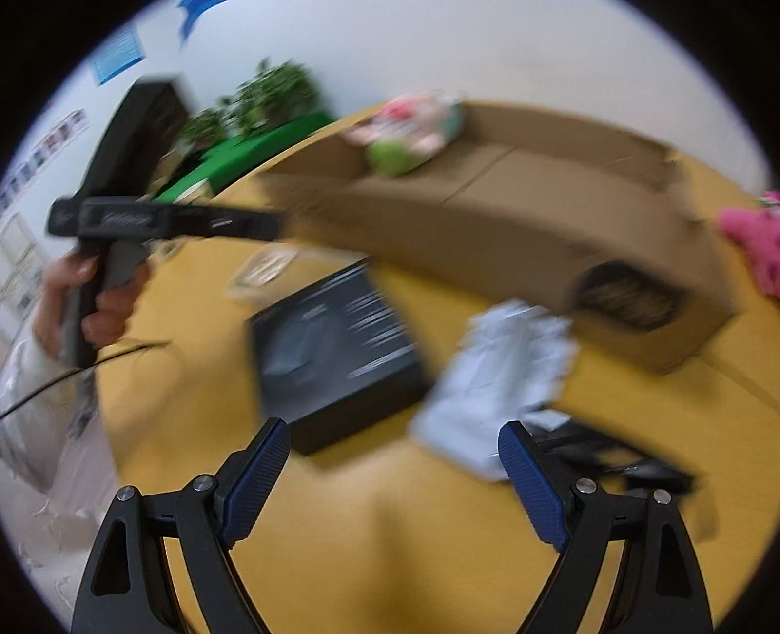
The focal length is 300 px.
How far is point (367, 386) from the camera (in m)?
0.159
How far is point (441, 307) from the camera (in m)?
0.227
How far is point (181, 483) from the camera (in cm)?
17.8
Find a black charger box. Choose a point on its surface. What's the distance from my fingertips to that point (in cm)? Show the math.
Where the fingertips would meet: at (394, 419), depth: about 12.9 cm
Black charger box: at (337, 360), depth: about 17.3 cm
Forward = object depth - fingertip depth = 17.3 - 12.9 = 4.4 cm
Right of the fingertips: about -3.3 cm
Down from the fingertips: about -2.3 cm
Distance = sqrt(forward^2 + right^2 + down^2) = sqrt(4.4^2 + (-3.3)^2 + (-2.3)^2) = 6.0 cm
